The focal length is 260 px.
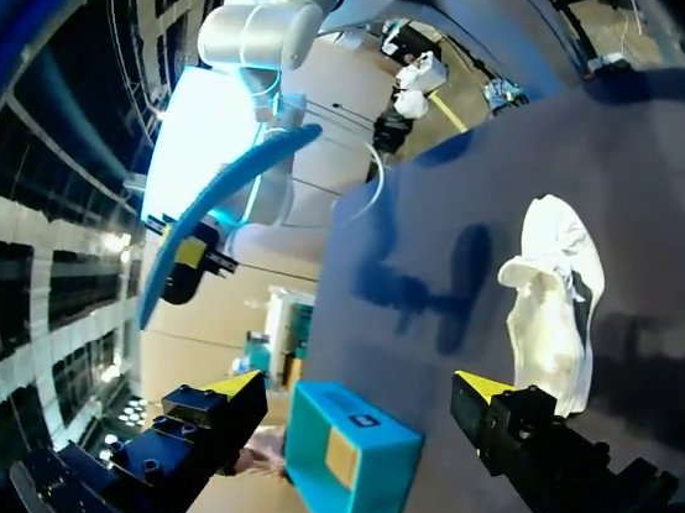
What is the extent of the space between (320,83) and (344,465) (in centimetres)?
279.3

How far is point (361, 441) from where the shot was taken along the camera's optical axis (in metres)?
0.35

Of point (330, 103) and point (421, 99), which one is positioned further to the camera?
point (330, 103)

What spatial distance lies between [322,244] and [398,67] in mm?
2275

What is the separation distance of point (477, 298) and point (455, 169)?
0.28 m

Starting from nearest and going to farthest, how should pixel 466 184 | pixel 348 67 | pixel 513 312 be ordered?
pixel 513 312
pixel 466 184
pixel 348 67

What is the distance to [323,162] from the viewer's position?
227.5cm

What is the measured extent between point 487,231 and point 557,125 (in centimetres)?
24.1

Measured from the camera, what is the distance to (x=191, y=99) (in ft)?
3.88

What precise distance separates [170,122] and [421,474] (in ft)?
6.35

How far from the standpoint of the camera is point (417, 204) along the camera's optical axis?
0.60 m

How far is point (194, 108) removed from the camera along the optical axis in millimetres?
1224

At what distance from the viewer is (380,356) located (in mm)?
577

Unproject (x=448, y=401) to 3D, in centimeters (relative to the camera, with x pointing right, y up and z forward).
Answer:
(17.9, -24.5, 37.1)

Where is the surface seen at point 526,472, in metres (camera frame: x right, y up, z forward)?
(0.045, -0.053, 0.035)

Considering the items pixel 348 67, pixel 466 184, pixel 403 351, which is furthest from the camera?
pixel 348 67

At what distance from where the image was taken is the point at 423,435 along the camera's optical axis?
387 millimetres

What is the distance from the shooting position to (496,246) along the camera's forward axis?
0.37 m

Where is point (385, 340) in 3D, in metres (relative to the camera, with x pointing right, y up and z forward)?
(0.097, -0.193, 0.575)

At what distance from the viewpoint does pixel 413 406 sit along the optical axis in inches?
17.20

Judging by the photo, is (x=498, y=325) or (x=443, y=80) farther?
(x=443, y=80)

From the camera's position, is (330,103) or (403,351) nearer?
(403,351)

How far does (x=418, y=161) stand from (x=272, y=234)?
5.759 ft
